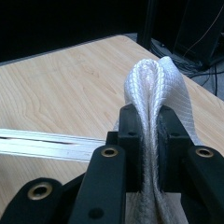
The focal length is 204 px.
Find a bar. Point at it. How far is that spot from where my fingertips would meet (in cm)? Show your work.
Where the fingertips would meet: pixel (140, 123), depth ≈ 11.2 cm
Bar: pixel (20, 137), depth ≈ 11.9 cm
Forward = object depth − fingertip depth = 11.9 − 11.2 = 0.7 cm
Right of the fingertips ≈ -7.0 cm
Down from the fingertips ≈ 0.9 cm
Total distance = √(forward² + right² + down²) = √(0.7² + (-7.0)² + 0.9²) = 7.1 cm
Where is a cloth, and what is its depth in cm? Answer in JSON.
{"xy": [158, 84], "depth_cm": 10.9}
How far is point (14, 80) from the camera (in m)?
0.459
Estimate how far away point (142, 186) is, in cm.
8.1
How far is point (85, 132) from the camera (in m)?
0.372
